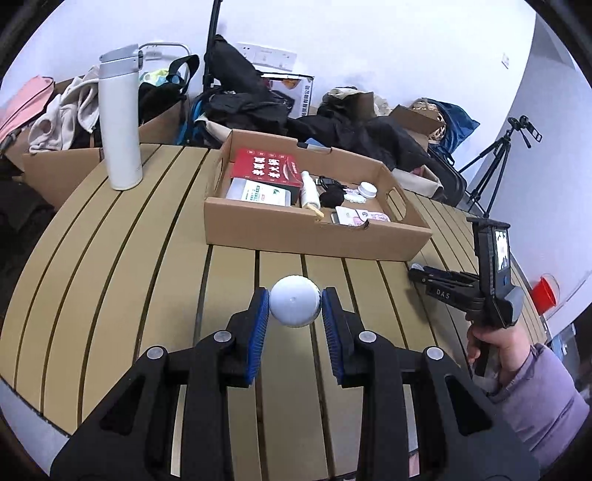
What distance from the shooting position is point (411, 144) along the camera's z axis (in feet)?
1.60

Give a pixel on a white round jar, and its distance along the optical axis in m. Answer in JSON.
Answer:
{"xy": [294, 306], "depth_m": 0.108}

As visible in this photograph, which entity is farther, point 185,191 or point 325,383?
point 185,191

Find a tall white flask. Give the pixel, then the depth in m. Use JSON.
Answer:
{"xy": [120, 118], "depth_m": 0.207}

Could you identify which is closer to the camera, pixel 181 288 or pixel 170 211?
pixel 181 288

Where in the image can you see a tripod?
(495, 166)

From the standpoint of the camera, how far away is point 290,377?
179mm

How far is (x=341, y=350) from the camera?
0.07 meters

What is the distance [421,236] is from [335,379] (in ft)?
0.72

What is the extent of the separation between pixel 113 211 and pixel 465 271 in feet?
2.07

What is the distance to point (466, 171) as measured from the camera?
3.435 feet

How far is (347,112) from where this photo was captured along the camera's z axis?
0.73 meters

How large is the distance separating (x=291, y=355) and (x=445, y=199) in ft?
2.21

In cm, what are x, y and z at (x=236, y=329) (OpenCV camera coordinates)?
(-2.3, 3.6, 8.2)

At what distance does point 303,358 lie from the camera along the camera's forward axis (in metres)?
0.20

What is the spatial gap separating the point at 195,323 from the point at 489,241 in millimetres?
310

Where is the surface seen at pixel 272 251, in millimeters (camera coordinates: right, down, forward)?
(-26, 19, 279)

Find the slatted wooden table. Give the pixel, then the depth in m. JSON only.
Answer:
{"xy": [147, 259], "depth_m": 0.221}

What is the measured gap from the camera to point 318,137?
711 mm

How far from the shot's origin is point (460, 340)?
0.803ft

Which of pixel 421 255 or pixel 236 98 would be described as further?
pixel 236 98

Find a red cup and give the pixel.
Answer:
(544, 295)

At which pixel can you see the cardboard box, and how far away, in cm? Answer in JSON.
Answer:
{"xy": [313, 233], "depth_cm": 25.9}
